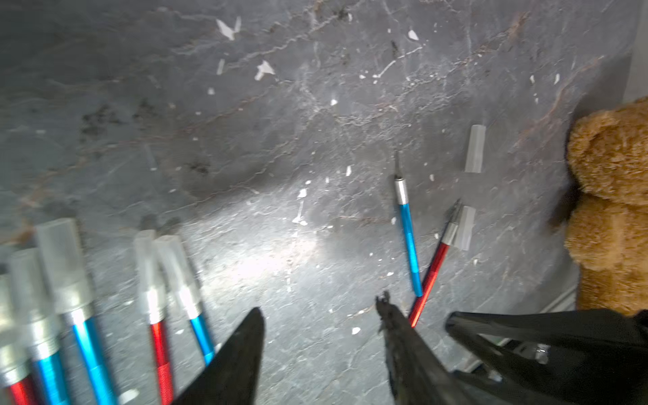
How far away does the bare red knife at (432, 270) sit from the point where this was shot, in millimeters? 221 millimeters
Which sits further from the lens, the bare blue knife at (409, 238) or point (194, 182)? The bare blue knife at (409, 238)
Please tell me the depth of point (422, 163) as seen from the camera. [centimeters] 18.9 centimeters
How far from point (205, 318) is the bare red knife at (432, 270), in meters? 0.196 meters
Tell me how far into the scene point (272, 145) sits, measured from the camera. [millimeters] 138 millimeters
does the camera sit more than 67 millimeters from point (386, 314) Yes
